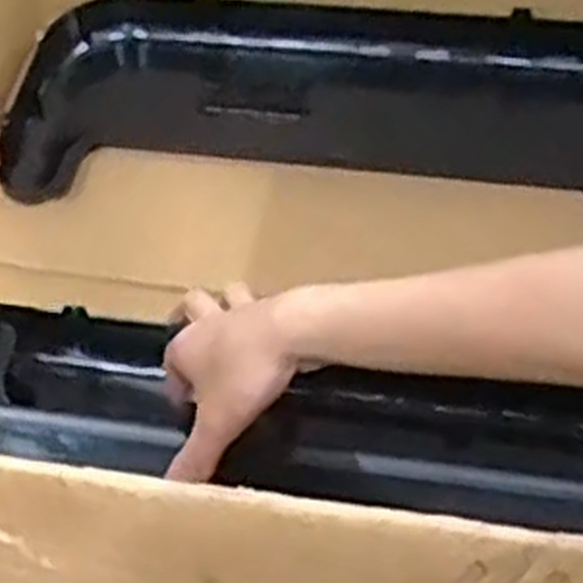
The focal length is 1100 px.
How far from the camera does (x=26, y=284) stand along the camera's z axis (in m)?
0.760

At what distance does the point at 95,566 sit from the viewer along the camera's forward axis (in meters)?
0.373

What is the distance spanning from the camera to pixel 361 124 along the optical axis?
900 millimetres

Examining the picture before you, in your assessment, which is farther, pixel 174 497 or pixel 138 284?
pixel 138 284

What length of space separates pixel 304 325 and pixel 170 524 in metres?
0.179

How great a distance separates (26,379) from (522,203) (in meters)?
0.365

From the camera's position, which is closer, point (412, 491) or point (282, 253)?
point (412, 491)

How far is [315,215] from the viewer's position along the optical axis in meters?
0.820

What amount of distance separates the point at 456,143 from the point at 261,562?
0.601 meters

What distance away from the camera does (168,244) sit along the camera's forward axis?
802mm

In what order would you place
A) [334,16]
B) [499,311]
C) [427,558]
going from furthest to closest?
[334,16] > [499,311] > [427,558]

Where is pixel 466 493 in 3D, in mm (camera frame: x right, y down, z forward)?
(92, 107, 593)

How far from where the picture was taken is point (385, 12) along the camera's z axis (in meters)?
0.887

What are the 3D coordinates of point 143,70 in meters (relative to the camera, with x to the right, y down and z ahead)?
(-0.119, -0.178, 0.879)

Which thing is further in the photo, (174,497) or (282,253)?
(282,253)

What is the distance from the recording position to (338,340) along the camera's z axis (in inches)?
20.06

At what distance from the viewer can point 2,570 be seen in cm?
38.8

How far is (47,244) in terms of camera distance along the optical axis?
2.566ft

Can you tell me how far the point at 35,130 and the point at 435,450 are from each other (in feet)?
1.289

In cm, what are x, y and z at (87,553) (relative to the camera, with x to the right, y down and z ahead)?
(-6.9, 8.9, 36.8)

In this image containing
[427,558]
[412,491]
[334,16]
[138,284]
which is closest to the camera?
[427,558]

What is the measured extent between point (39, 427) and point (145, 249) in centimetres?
22.4

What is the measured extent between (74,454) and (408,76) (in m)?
0.450
